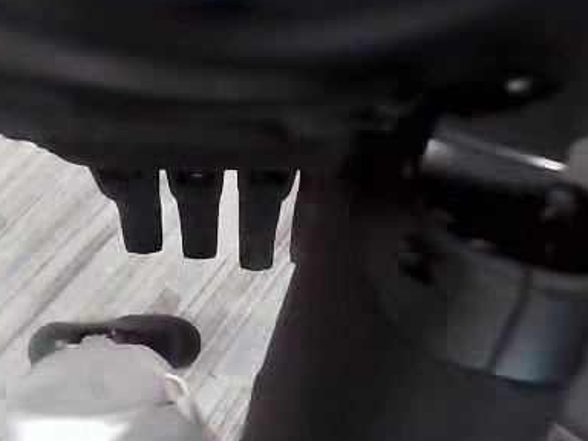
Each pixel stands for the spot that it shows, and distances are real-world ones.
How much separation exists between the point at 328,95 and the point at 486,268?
2.8 cm

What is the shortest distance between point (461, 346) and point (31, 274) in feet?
2.104

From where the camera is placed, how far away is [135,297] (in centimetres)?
60.7

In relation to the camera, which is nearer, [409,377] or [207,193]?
[409,377]

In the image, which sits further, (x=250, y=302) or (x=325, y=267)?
(x=250, y=302)

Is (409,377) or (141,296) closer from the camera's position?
(409,377)

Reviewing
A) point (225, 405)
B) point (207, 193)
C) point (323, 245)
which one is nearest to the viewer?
point (323, 245)

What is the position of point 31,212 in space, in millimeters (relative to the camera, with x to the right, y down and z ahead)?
(-367, -12, 615)

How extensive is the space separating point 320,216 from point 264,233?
2.84 inches

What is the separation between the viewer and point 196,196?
141 mm

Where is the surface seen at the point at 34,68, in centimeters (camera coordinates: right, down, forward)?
(-2.8, -1.7, 4.9)

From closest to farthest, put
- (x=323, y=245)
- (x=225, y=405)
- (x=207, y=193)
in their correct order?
(x=323, y=245) → (x=207, y=193) → (x=225, y=405)

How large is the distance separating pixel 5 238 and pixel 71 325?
0.160m

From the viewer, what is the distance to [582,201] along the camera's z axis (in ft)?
0.234

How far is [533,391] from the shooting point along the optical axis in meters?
0.069

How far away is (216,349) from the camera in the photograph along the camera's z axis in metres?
0.612

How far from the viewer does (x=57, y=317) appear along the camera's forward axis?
57.2cm

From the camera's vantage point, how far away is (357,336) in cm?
7.1

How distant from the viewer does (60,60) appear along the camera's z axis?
48 millimetres

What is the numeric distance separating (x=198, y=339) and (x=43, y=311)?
206 millimetres

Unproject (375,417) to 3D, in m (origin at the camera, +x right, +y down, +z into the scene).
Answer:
(0.013, 0.033, 0.076)

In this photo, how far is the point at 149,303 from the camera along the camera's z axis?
61.0 centimetres
